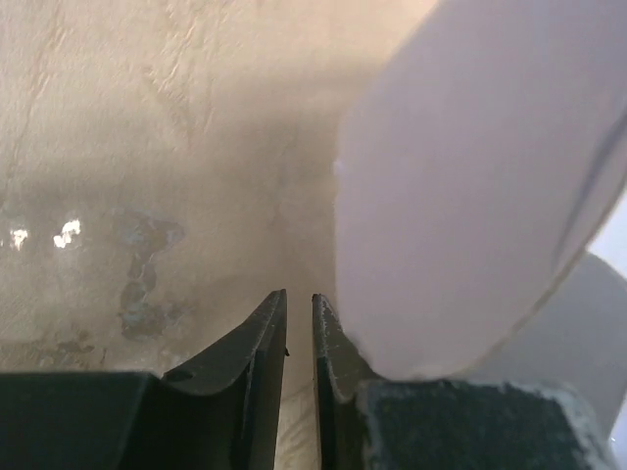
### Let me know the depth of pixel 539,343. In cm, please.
about 16.8 cm

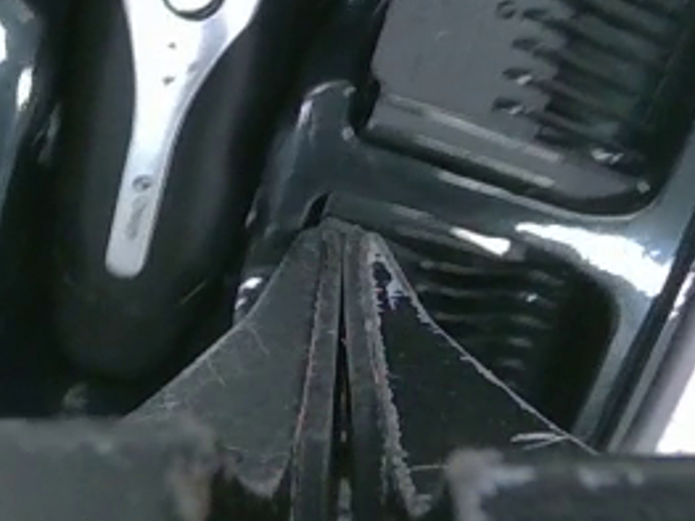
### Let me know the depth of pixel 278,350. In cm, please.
about 9.9 cm

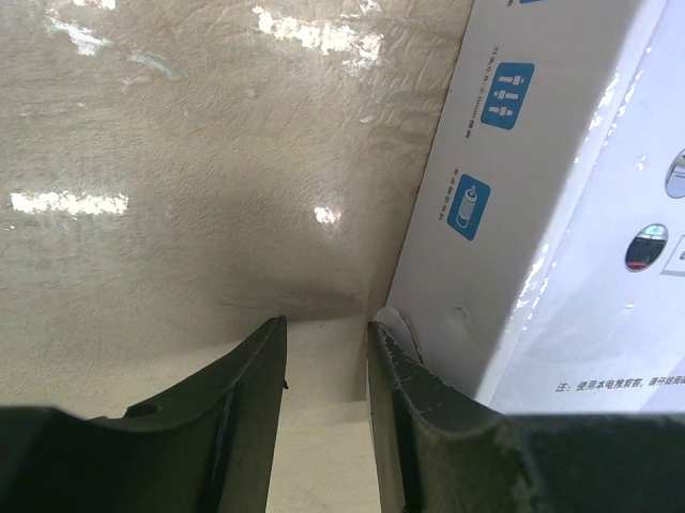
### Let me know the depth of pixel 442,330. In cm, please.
about 12.4 cm

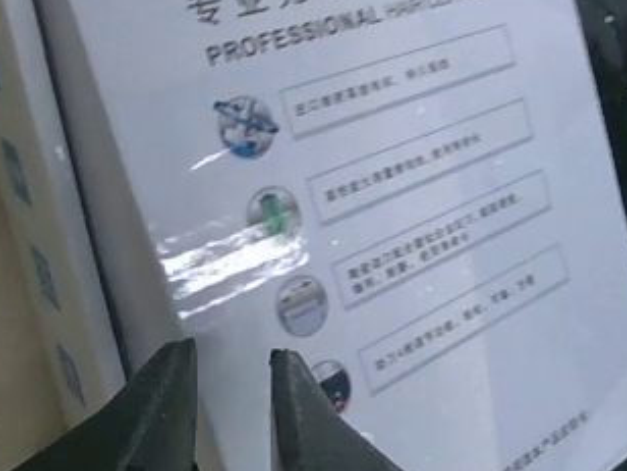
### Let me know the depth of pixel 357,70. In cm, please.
about 18.3 cm

